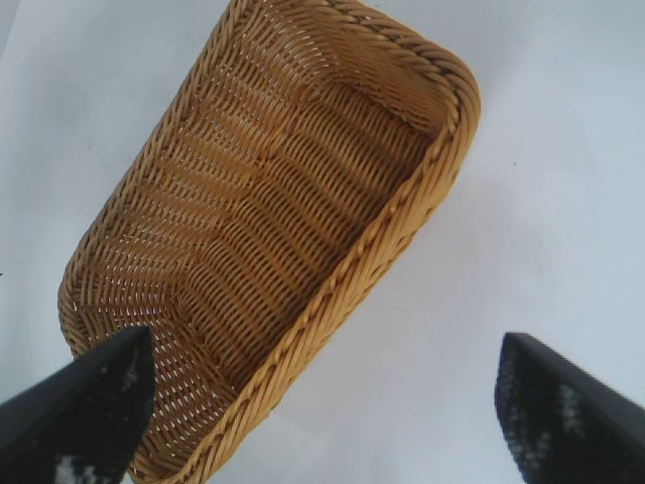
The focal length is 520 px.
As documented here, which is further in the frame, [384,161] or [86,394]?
[384,161]

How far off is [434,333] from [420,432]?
0.056 meters

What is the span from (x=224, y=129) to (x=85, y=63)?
246 millimetres

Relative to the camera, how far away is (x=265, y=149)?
1.229 feet

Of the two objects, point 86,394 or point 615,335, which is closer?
point 86,394

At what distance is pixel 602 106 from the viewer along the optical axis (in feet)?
0.904

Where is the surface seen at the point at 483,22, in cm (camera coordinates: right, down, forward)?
(9.7, -12.8, 32.1)

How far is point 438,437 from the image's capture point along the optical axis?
290 mm

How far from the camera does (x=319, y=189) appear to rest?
0.355 m

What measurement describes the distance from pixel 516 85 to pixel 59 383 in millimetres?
287

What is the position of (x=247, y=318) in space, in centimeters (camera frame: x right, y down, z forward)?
(-5.6, 6.2, 36.8)

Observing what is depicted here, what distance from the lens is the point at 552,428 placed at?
0.097 metres

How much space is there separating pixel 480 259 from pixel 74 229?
37.5cm

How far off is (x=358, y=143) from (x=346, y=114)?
0.082 ft

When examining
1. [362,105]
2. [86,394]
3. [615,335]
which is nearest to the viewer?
[86,394]

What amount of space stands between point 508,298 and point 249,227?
0.188 meters

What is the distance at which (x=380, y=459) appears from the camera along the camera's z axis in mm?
305

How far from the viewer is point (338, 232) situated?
0.341m

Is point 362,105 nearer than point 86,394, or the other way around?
point 86,394

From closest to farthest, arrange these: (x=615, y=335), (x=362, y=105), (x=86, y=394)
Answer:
(x=86, y=394) → (x=615, y=335) → (x=362, y=105)

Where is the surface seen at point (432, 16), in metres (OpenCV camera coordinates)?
(0.070, -0.140, 0.340)

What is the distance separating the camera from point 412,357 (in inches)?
12.12

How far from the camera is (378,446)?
1.007 ft
